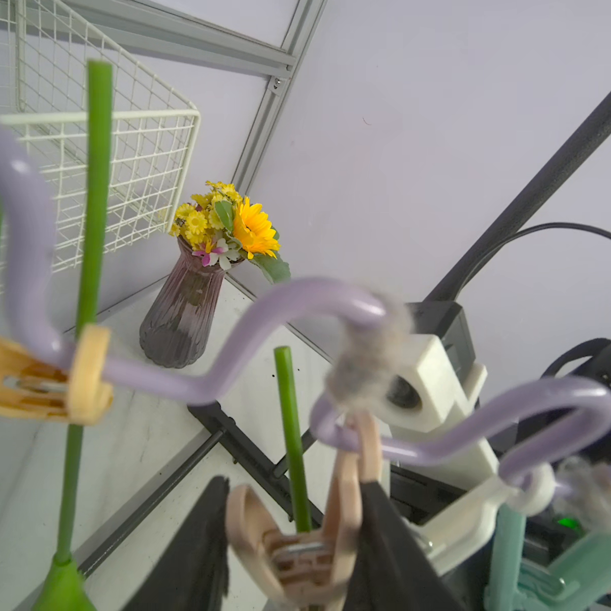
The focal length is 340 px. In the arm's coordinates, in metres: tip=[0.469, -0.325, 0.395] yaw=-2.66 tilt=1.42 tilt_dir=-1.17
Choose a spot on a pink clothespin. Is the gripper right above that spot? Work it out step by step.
Pink clothespin: pixel (292, 550)
Spot straight below the gripper: (297, 495)
Gap right in the picture ≈ -0.001 m
Gap up in the picture ≈ -0.013 m
Picture right, in the arm's axes = (cos(yaw), sin(yaw)) = (cos(-2.66), sin(-2.66)) = (-0.886, -0.463)
Picture up, in the arm's axes = (-sin(yaw), cos(yaw)) = (0.463, -0.886)
Move = gap right × picture right + gap up × picture up = -0.001 × (-0.886, -0.463) + (-0.013) × (0.463, -0.886) = (-0.005, 0.012) m
Goal = tip + move = (0.469, -0.325) + (-0.005, 0.012) = (0.464, -0.313) m
Length of the move = √((-0.005)² + 0.012²) = 0.013 m
Lined up (within 0.02 m)? 0.013 < 0.02, so yes
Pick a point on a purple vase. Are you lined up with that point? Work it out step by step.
Purple vase: pixel (186, 311)
Spot straight below the gripper: (297, 495)
Gap right in the picture ≈ -0.049 m
Gap up in the picture ≈ 0.338 m
Picture right, in the arm's axes = (cos(yaw), sin(yaw)) = (cos(-2.66), sin(-2.66)) = (-0.886, -0.463)
Picture up, in the arm's axes = (-sin(yaw), cos(yaw)) = (0.463, -0.886)
Move = gap right × picture right + gap up × picture up = -0.049 × (-0.886, -0.463) + 0.338 × (0.463, -0.886) = (0.200, -0.277) m
Goal = tip + move = (0.469, -0.325) + (0.200, -0.277) = (0.669, -0.602) m
Length of the move = √(0.200² + (-0.277)²) = 0.342 m
Lined up (within 0.02 m)? 0.342 ≥ 0.02, so no
